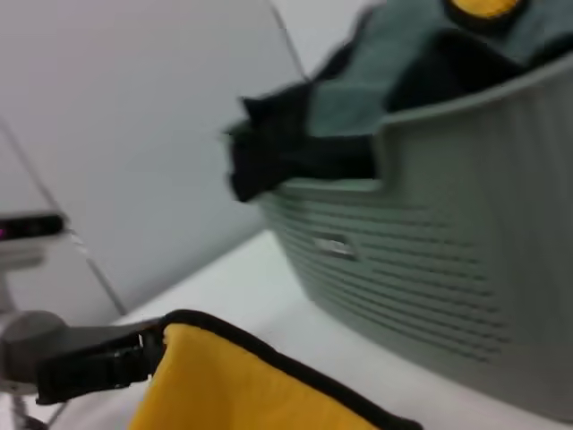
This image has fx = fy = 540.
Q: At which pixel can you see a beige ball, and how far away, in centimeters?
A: This photo doesn't show any beige ball.
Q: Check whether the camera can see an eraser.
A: no
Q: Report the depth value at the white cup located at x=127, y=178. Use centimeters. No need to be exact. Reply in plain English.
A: I can't see the white cup here.
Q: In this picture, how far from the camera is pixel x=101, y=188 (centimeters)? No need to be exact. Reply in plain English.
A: Pixel x=101, y=188 has a depth from the camera of 76 cm.
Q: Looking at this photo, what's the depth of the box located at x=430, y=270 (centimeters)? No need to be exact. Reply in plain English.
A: The scene depth at the box located at x=430, y=270 is 33 cm.
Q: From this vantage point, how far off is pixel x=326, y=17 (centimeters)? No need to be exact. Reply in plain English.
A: Seen from the camera, pixel x=326, y=17 lies at a depth of 74 cm.
